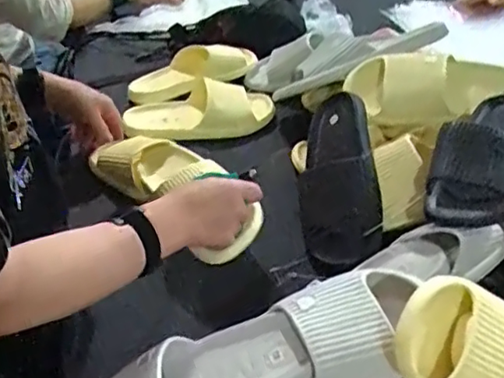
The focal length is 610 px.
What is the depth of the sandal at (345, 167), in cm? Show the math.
Edges: (329, 97), (349, 265)
True size ≈ 23.4 cm
Size in the image = √((349 - 329)² + (265 - 97)²) = 169 px
Depth = focal length · true size / size in the image = 610 · 23.4 / 169 = 84.5 cm
